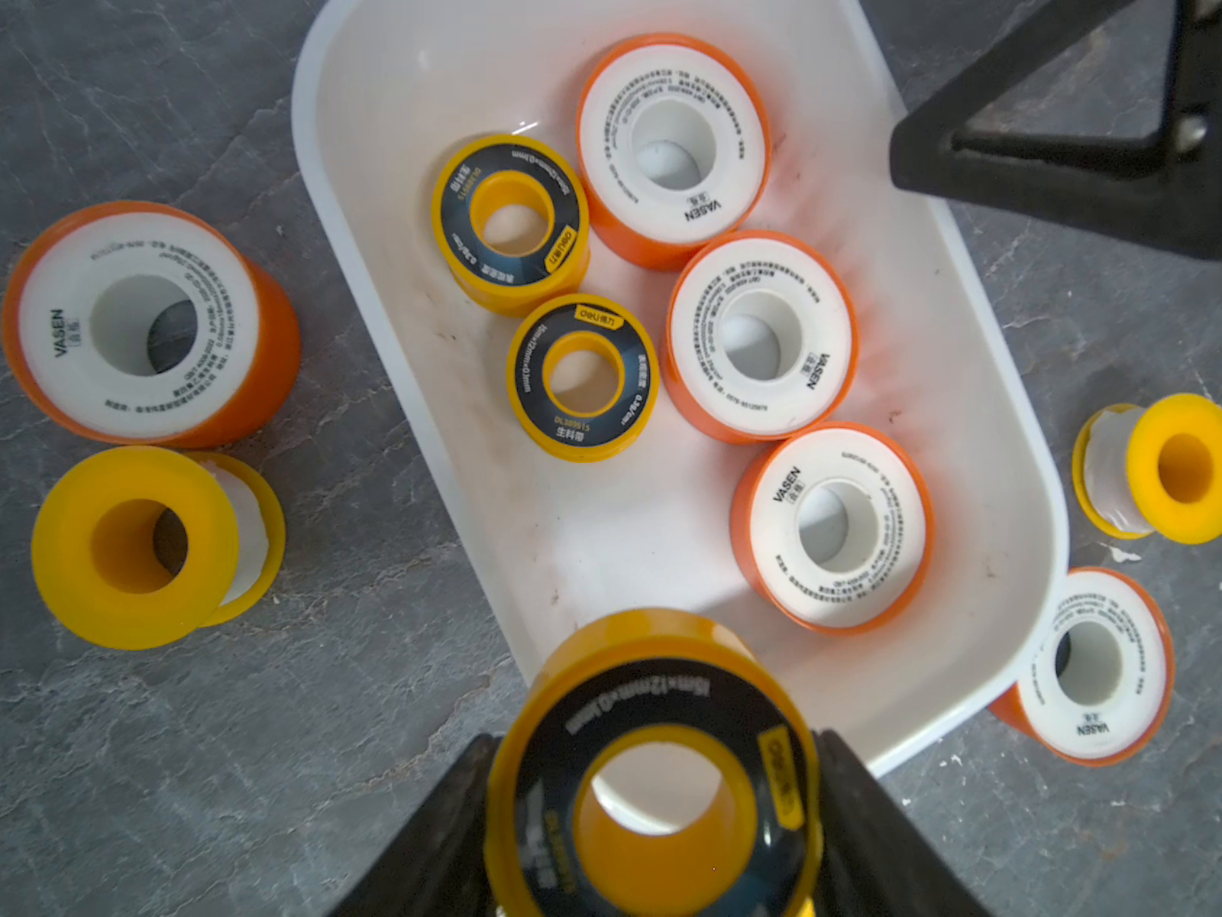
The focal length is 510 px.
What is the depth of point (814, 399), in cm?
18.5
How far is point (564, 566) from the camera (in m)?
0.194
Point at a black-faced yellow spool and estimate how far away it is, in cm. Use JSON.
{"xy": [654, 673], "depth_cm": 8.0}
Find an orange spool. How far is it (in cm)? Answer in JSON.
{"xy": [848, 584], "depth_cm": 18.5}
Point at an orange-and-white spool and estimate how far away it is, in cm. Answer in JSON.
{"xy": [130, 259], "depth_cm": 16.1}
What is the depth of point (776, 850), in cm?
8.1
